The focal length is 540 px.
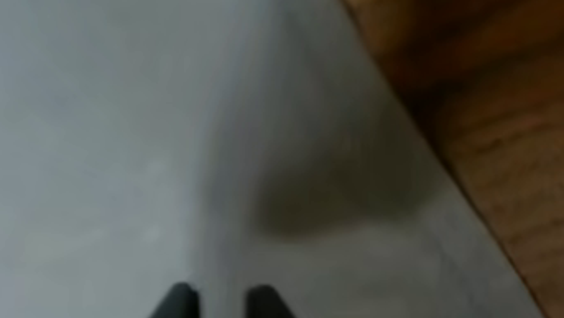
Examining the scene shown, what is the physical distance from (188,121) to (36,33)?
0.114 ft

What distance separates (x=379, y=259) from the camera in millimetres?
107

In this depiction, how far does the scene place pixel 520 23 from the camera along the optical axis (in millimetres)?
85

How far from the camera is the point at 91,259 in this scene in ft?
0.40

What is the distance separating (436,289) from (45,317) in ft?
0.31

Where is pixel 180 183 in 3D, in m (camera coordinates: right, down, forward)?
(-0.021, 0.005, 0.108)

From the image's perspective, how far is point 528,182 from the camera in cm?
9.5

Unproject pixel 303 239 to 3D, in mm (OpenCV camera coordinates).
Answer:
(4, 16, 108)

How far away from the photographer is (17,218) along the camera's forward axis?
0.12 metres

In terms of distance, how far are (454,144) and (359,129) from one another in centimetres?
1.6

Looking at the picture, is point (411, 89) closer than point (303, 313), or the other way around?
point (411, 89)

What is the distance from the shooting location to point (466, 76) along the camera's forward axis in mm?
89

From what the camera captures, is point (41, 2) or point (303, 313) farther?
point (303, 313)

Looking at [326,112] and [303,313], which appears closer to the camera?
[326,112]

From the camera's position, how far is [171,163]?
0.11 meters

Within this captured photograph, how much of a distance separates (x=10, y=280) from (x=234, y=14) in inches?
3.57

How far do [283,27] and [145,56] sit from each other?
27 millimetres

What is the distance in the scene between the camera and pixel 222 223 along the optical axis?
0.11 m

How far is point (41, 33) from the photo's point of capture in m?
0.10

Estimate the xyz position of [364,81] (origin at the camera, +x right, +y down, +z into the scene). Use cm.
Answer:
(1.4, -1.3, 9.2)
